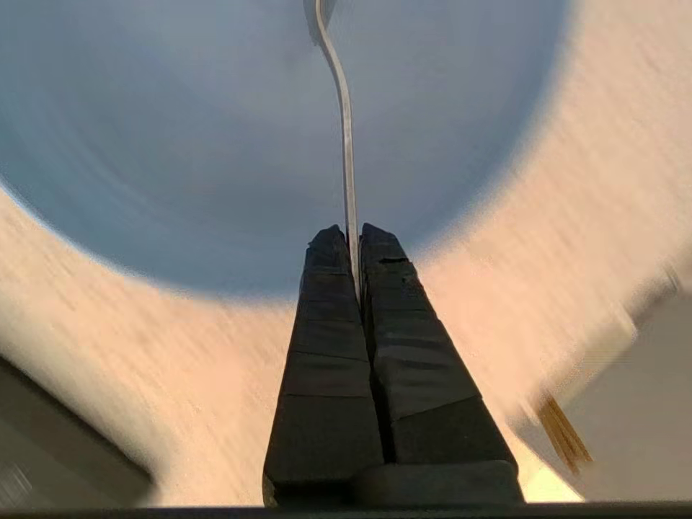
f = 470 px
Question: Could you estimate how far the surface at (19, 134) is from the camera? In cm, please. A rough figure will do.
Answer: 14 centimetres.

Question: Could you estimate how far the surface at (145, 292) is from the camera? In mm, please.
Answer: 173 millimetres.

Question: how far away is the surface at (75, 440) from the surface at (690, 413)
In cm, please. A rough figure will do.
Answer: 61 centimetres.

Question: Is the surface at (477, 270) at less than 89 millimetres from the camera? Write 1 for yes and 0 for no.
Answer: 0

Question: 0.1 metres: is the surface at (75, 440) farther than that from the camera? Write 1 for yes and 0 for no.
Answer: 1

